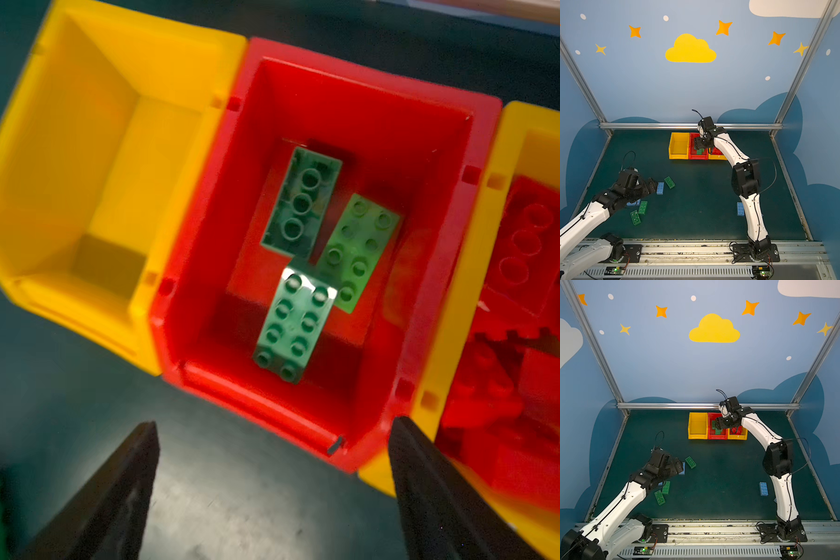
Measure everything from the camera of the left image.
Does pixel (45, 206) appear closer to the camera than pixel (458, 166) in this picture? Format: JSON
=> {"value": false}
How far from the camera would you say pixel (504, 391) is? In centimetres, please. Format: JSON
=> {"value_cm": 15.3}
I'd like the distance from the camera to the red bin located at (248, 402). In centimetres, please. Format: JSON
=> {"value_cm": 17.3}
